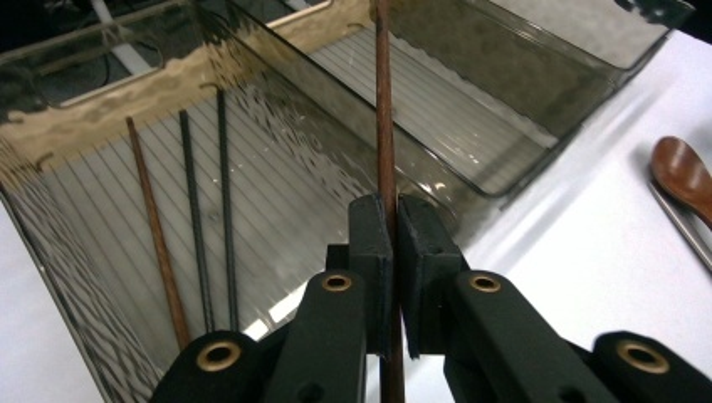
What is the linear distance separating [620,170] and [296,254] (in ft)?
0.915

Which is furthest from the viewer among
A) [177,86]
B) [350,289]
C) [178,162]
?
[177,86]

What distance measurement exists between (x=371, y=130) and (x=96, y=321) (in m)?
0.173

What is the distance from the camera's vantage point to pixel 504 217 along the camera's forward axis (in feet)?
0.891

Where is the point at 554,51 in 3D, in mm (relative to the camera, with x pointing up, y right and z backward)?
(112, 148, -270)

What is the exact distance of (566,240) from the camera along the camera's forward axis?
0.866 ft

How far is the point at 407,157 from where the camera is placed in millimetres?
215

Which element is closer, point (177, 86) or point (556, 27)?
point (177, 86)

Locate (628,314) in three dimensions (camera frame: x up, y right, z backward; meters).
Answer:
(-0.074, 0.179, -0.237)

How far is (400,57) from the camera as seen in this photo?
1.206 feet

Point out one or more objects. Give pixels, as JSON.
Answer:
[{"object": "brown chopstick", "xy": [383, 126]}]

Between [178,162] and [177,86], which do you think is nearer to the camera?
[178,162]

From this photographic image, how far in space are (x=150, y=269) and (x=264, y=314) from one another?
0.260 feet

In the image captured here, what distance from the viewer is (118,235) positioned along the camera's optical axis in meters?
0.239

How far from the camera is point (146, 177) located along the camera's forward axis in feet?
0.865

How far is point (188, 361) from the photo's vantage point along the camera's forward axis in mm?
56

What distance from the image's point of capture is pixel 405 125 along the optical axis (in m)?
0.315

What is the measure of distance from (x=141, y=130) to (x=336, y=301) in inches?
11.42
